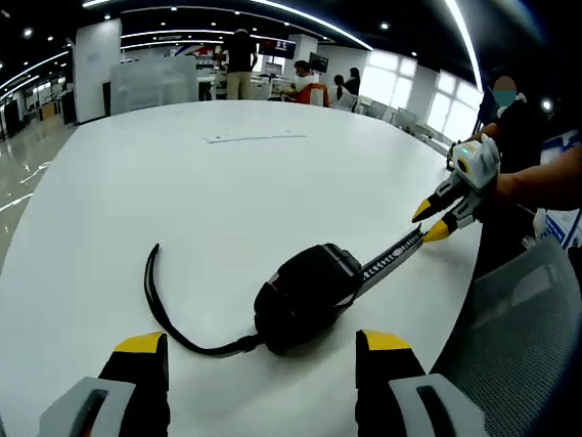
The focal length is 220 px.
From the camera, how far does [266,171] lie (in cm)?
40.1

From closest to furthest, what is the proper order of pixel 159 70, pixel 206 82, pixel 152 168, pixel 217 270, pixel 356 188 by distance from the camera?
pixel 217 270
pixel 152 168
pixel 356 188
pixel 159 70
pixel 206 82

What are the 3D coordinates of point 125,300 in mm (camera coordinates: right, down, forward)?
(-157, 77, 153)

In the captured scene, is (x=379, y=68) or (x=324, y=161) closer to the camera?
(x=324, y=161)

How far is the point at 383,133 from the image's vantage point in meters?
1.12

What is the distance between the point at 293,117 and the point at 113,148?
699 millimetres

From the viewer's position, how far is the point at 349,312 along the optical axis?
0.20 m

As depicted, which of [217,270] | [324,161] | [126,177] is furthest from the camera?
[324,161]

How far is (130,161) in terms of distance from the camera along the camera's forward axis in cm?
34.8

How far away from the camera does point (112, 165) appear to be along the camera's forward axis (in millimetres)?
325

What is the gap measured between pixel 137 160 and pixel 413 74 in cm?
666.6

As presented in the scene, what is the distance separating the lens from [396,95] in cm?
496.4

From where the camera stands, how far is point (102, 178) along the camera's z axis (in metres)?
0.28

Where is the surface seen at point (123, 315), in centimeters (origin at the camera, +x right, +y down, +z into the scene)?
(-15.3, 8.8, 14.0)

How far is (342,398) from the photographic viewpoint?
5.24 inches

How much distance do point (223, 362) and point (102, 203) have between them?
0.956 feet

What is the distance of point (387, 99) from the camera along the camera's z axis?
17.176 ft

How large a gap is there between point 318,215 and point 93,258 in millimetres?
312

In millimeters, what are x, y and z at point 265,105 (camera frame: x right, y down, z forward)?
(-117, -560, 973)

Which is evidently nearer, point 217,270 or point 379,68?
point 217,270

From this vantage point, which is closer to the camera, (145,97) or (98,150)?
(98,150)

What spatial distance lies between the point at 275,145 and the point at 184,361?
1.624 feet

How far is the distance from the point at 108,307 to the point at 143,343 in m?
0.13
